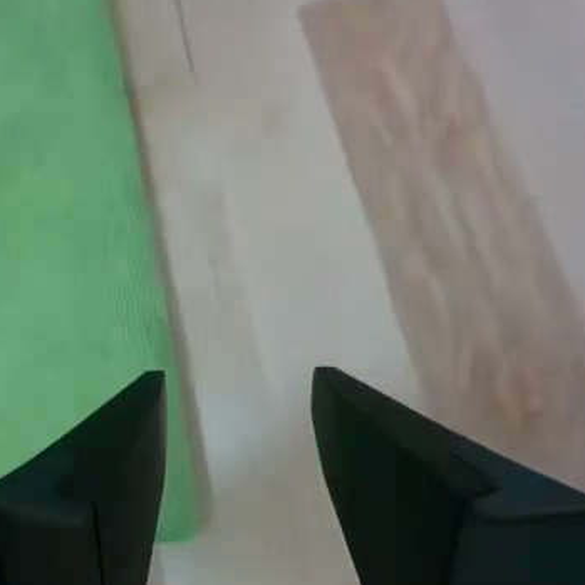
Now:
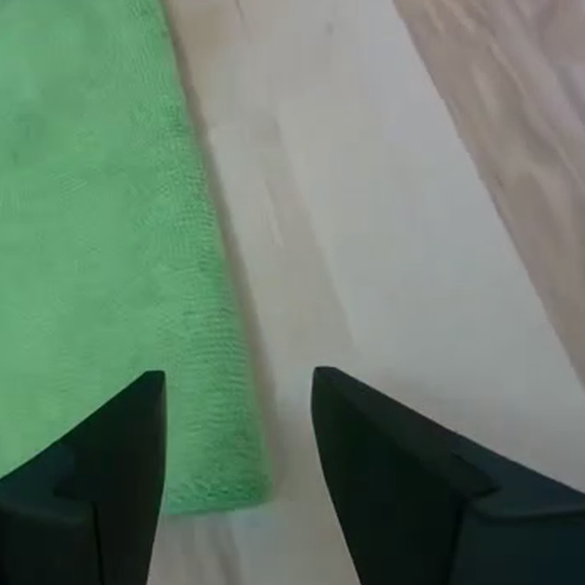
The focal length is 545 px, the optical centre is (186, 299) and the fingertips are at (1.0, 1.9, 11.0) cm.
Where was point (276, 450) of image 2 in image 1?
[204, 494]
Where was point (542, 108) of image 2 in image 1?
[435, 221]
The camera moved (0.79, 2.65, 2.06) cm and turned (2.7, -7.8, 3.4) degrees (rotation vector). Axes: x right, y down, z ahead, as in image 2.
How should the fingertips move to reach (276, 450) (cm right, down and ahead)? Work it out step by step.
Same point in image 1: (204, 494)
Lens distortion: small
With the camera's turn undone = (204, 494) rotated by (-2.7, 7.8, -3.4) degrees = (293, 523)
Shift in y = 523 - 450 = 73 px
Pixels from centre = 523 - 299 = 224 px
Depth = (focal length * move down - pixels from centre * move ahead) / shift = (545 * 2.65 - 224 * 2.06) / 73 = (1444.25 - 461.44) / 73 = 982.81 / 73 = 13.5 cm
Right of the camera = (x - centre x) * depth / focal length = (276 - 186) * 13.5 / 545 = 2.2 cm
Down from the camera = (y - centre y) * depth / focal length = (450 - 299) * 13.5 / 545 = 3.7 cm
Offset = (right, down, depth) - fingertips = (2.2, 3.7, 13.5) - (1.0, 1.9, 11.0) = (1.2, 1.8, 2.5) cm
Between the fingers? no
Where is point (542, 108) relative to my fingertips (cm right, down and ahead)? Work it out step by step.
Same point in image 1: (435, 221)
Lens distortion: small
With the camera's turn undone = (435, 221) rotated by (-2.7, 7.8, -3.4) degrees = (524, 224)
Shift in y = 224 - 108 = 116 px
Pixels from centre = 224 - 299 = -75 px
Depth = (focal length * move down - pixels from centre * move ahead) / shift = (545 * 2.65 - (-75) * 2.06) / 116 = (1444.25 - (-154.5)) / 116 = 1598.75 / 116 = 13.8 cm
Right of the camera ~ 9.2 cm
Down from the camera ~ -4.9 cm
Offset = (right, down, depth) - fingertips = (9.2, -4.9, 13.8) - (1.0, 1.9, 11.0) = (8.2, -6.8, 2.8) cm
Between the fingers? no
